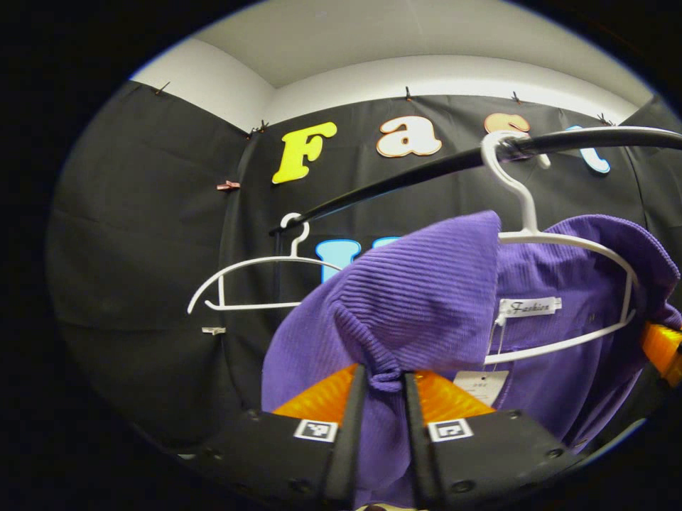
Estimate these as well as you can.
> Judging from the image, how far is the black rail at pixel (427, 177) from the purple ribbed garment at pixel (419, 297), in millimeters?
About 138 mm apart.
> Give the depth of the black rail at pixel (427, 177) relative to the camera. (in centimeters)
The camera is 18.6 cm from the black rail at pixel (427, 177).
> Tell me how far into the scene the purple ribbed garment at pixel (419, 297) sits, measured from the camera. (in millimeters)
The camera is 107 mm from the purple ribbed garment at pixel (419, 297).
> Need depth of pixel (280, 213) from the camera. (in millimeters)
Around 878 mm.
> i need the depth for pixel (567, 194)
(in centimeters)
Around 45.7 cm.
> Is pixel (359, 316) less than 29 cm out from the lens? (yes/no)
Yes.
